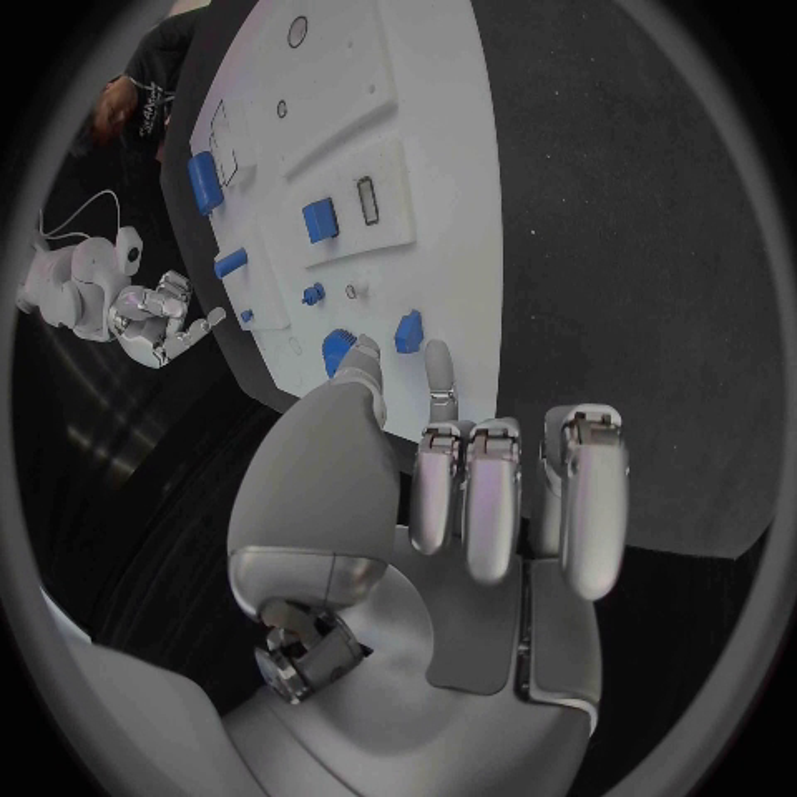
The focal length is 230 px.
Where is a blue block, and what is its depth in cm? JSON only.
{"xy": [319, 216], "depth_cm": 12.6}
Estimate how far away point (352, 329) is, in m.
0.207
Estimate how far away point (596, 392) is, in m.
0.119
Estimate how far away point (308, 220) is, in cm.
12.7
